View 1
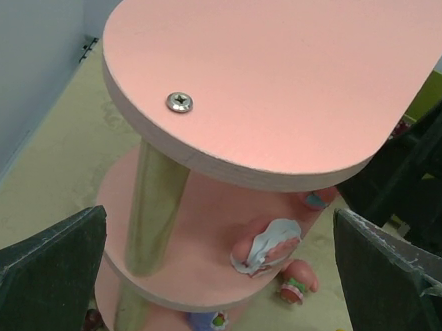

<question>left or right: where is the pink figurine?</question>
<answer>right</answer>
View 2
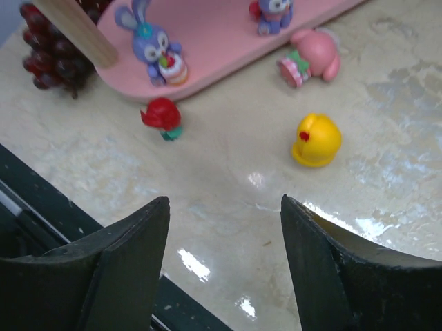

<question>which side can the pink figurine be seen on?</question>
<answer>right</answer>
